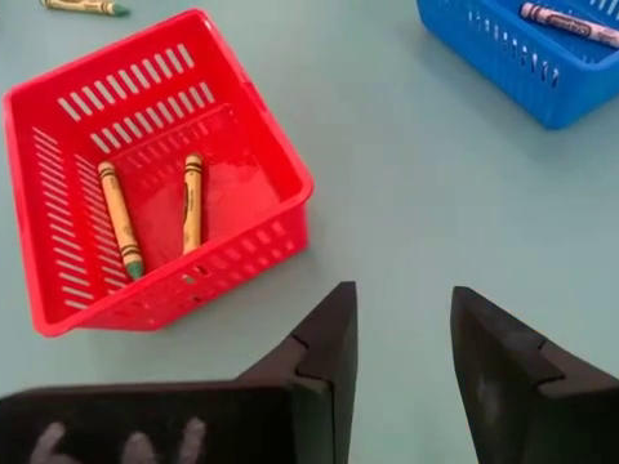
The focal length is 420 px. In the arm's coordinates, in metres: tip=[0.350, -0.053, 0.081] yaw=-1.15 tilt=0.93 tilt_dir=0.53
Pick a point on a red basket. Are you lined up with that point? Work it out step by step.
Red basket: at (39, 116)
Going straight down, the gripper lands at: (421, 380)
Error right in the image: about -0.192 m
Error up in the image: about 0.129 m
Image right, in the arm's axes = (cos(yaw), sin(yaw)) = (cos(-1.15), sin(-1.15)) = (0.408, -0.913)
Image up, in the arm's axes = (-sin(yaw), cos(yaw)) = (0.913, 0.408)
Move = error right * image right + error up * image up = -0.192 * (0.408, -0.913) + 0.129 * (0.913, 0.408) = (0.039, 0.228) m
Target = tip + move = (0.350, -0.053) + (0.039, 0.228) = (0.389, 0.175) m
Length of the move = sqrt(0.039^2 + 0.228^2) = 0.231 m
Lined up (within 0.02 m)? 0.231 >= 0.02, so no
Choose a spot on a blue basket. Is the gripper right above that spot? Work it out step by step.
Blue basket: at (537, 58)
Going straight down, the gripper lands at: (421, 380)
Error right in the image: about 0.069 m
Error up in the image: about 0.142 m
Image right, in the arm's axes = (cos(yaw), sin(yaw)) = (cos(-1.15), sin(-1.15)) = (0.408, -0.913)
Image up, in the arm's axes = (-sin(yaw), cos(yaw)) = (0.913, 0.408)
Move = error right * image right + error up * image up = 0.069 * (0.408, -0.913) + 0.142 * (0.913, 0.408) = (0.158, -0.005) m
Target = tip + move = (0.350, -0.053) + (0.158, -0.005) = (0.508, -0.058) m
Length of the move = sqrt(0.158^2 + (-0.005)^2) = 0.158 m
Lined up (within 0.02 m)? 0.158 >= 0.02, so no
